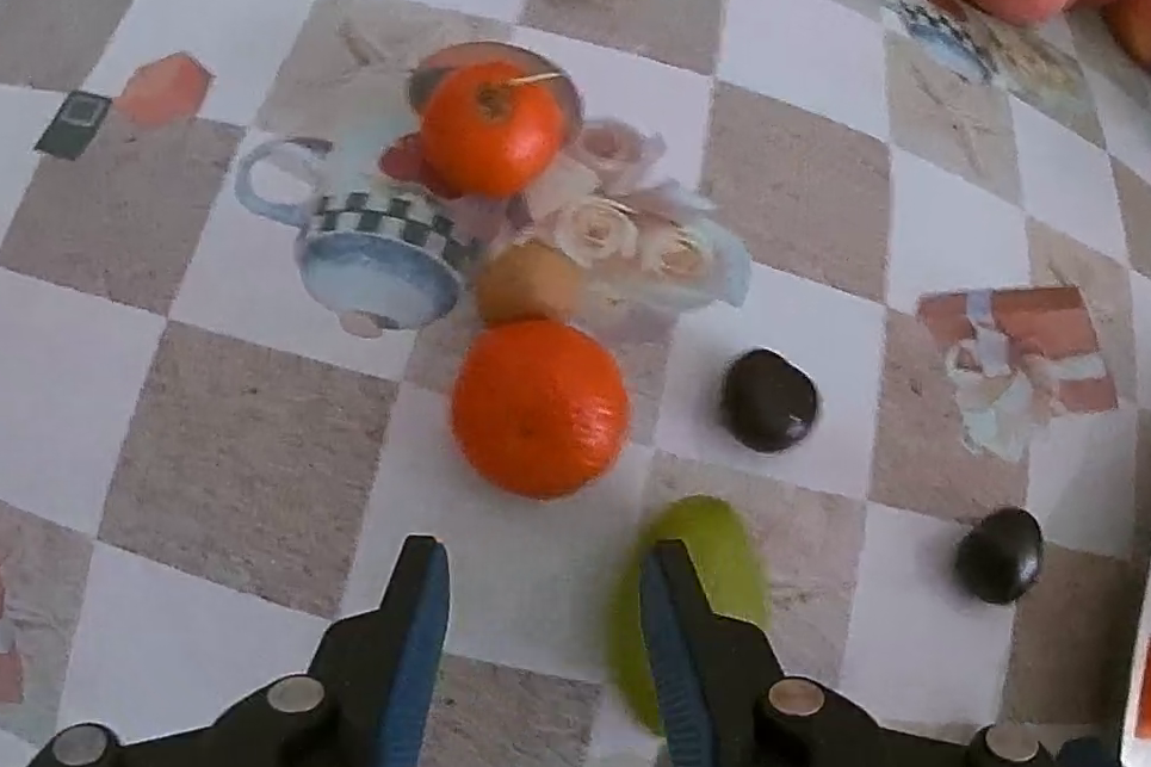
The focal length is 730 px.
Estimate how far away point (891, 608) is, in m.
0.184
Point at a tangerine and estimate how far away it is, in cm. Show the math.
Position in the image: (539, 399)
Opposite edges: (461, 370), (619, 449)
Span in the image = √((619 − 461)² + (449 − 370)²) = 177 px
Real span ≈ 3.8 cm
Distance = focal length × real span ÷ span in the image = 730 × 3.8 ÷ 177 = 15.7 cm
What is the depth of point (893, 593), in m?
0.186
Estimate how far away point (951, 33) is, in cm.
25.5
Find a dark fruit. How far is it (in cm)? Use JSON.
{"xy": [997, 560], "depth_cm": 17.4}
